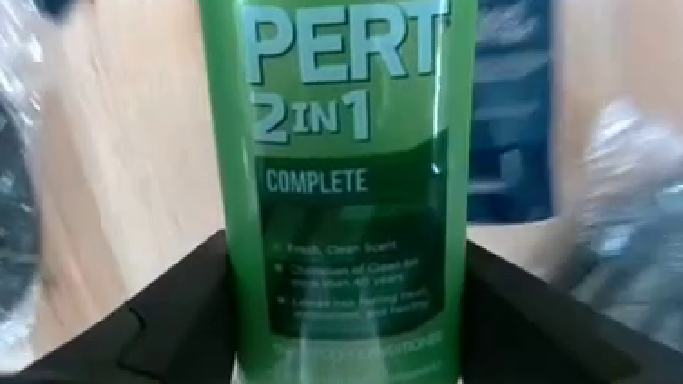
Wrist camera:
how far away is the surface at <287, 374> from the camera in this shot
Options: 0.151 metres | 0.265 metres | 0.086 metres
0.086 metres
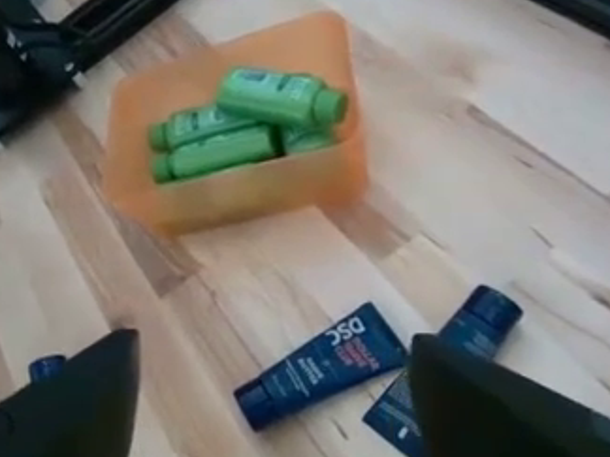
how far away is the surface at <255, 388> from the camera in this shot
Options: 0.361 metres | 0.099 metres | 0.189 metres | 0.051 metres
0.361 metres
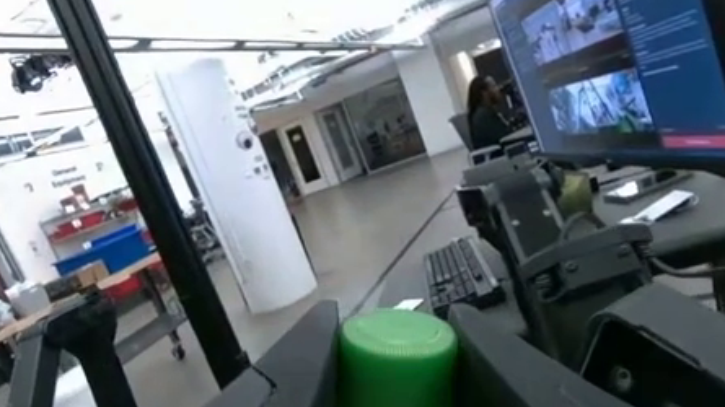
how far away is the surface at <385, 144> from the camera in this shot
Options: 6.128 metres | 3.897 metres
6.128 metres
